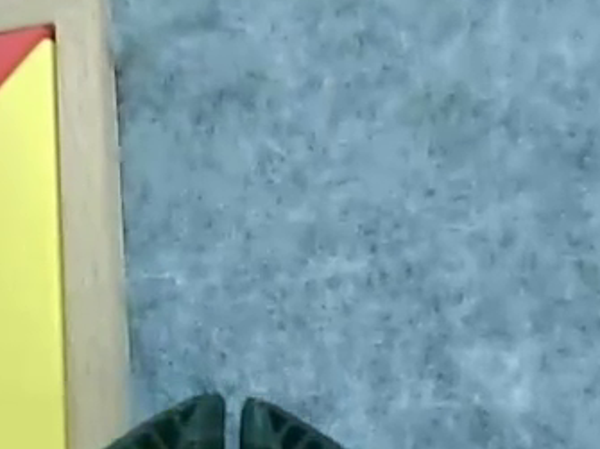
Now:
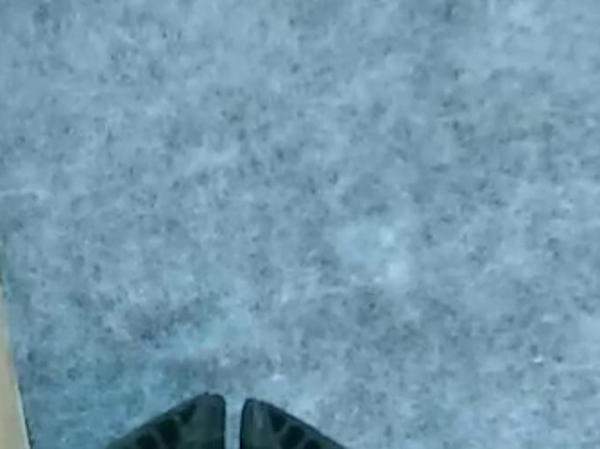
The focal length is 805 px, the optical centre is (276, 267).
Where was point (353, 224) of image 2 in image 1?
[475, 345]
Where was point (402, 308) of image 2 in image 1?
[513, 430]
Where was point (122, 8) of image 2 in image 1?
[274, 119]
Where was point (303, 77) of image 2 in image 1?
[437, 202]
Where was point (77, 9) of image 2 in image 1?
[232, 116]
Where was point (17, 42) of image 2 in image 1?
[173, 139]
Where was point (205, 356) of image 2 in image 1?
out of view
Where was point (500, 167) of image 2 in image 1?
out of view
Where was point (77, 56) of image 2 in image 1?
[227, 158]
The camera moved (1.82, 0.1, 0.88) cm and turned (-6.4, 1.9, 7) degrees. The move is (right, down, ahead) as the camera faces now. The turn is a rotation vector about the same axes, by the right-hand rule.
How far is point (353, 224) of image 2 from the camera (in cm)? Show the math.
In image 1: (475, 345)
Lens distortion: small
Without the rotation = (475, 345) rotated by (6.4, -1.9, -7) degrees = (449, 232)
Parallax in x = 449 - 353 = 96 px
Pixels from centre = 449 - 276 = 173 px
Depth = (focal length * move right - pixels from centre * move ahead) / parallax = (805 * 1.82 - 173 * 0.88) / 96 = (1465.1 - 152.24) / 96 = 1312.86 / 96 = 13.7 cm
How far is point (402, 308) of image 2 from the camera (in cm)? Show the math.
In image 1: (513, 430)
Lens distortion: small
Without the rotation = (513, 430) rotated by (6.4, -1.9, -7) degrees = (493, 310)
Parallax in x = 493 - 402 = 91 px
Pixels from centre = 493 - 276 = 217 px
Depth = (focal length * move right - pixels from centre * move ahead) / parallax = (805 * 1.82 - 217 * 0.88) / 91 = (1465.1 - 190.96) / 91 = 1274.14 / 91 = 14.0 cm
